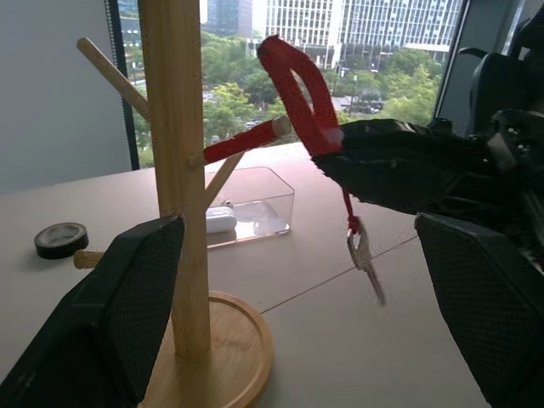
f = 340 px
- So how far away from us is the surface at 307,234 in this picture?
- 47.9 cm.
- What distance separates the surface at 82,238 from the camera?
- 41.2 cm.
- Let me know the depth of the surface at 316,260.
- 42.4 cm.
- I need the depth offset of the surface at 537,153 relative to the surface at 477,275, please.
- 4.4 cm.
